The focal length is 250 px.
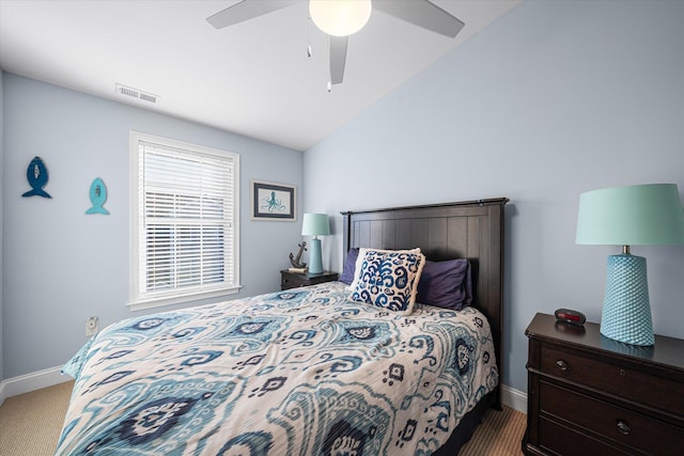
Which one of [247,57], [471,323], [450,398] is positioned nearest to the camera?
[450,398]

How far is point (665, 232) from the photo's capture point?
1.01 m

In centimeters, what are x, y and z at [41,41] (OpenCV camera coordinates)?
(-202, -125, 165)

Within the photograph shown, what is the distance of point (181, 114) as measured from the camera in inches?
104

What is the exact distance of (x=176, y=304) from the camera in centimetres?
271

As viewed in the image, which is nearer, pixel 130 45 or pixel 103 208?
pixel 130 45

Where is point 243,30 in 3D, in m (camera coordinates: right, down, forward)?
(-0.67, -1.34, 1.67)

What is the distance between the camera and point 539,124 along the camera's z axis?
1.64 meters

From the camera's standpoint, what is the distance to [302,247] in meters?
3.39

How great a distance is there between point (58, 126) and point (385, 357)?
316 cm

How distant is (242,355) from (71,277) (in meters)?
2.21

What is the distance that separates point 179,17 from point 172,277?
237 cm

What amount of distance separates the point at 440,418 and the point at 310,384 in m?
0.69

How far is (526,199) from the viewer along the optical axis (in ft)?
5.56

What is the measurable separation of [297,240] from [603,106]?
3.30 m

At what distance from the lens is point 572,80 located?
1.52 meters

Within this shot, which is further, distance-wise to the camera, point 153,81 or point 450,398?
point 153,81

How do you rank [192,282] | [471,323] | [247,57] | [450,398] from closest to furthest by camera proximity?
[450,398], [471,323], [247,57], [192,282]

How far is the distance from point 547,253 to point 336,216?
7.23 ft

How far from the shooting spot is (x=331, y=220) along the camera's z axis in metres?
3.31

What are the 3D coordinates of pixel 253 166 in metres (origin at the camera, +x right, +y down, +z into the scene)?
(-1.18, -0.83, 3.29)

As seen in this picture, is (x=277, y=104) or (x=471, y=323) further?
(x=277, y=104)

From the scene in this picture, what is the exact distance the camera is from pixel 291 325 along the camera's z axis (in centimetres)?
143
